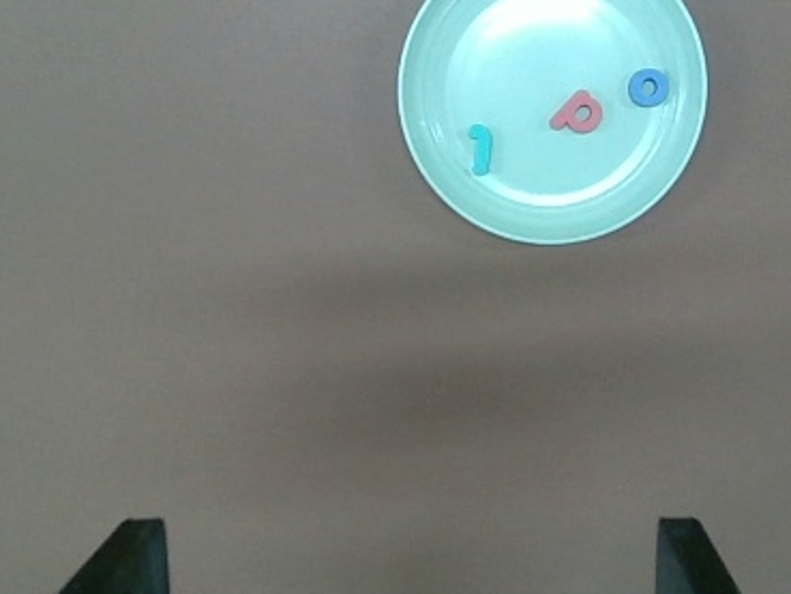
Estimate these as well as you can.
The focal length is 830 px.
Operator: What's the left-right separation from the fingertips to the green plate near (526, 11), in centimetres? Roughly is fine.
Robot: Right: 5 cm
Operator: How much more forward travel do the fingers need to be level with the green plate, in centimetres? Roughly is fine.
Robot: 39 cm
